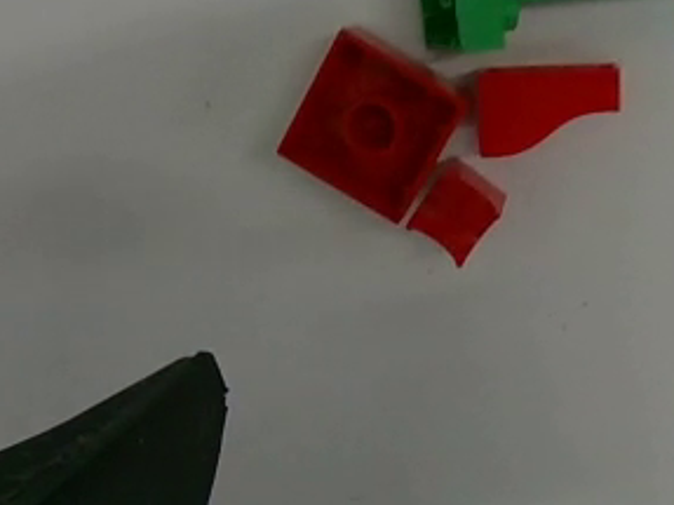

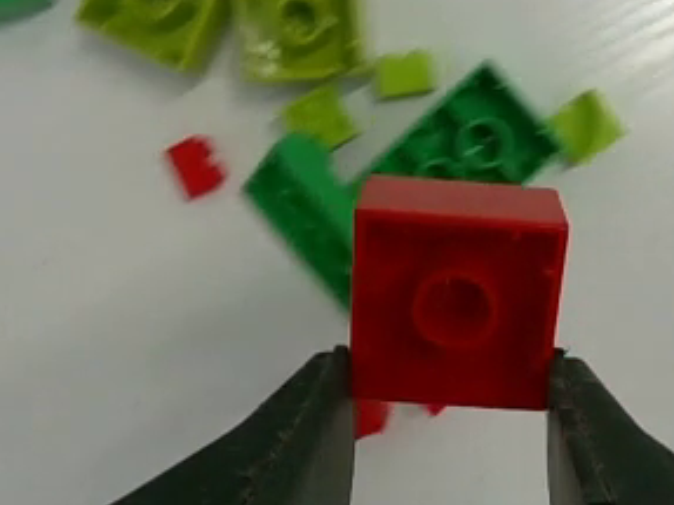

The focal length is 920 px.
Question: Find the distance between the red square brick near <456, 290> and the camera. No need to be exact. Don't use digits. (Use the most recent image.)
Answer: Fourteen centimetres

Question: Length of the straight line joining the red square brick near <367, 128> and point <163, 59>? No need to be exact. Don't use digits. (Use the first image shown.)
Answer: Six centimetres

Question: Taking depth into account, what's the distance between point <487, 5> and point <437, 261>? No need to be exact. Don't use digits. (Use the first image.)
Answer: Seven centimetres

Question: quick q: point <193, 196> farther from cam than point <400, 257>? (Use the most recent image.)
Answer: Yes

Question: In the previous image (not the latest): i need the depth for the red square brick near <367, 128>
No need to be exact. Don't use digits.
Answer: Twenty-one centimetres

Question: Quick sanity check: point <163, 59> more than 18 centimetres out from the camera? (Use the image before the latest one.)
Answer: Yes

